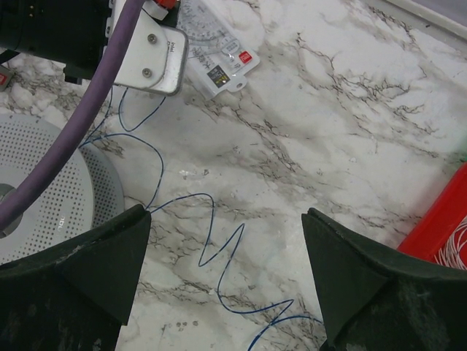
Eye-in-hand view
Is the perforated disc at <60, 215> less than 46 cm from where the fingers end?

yes

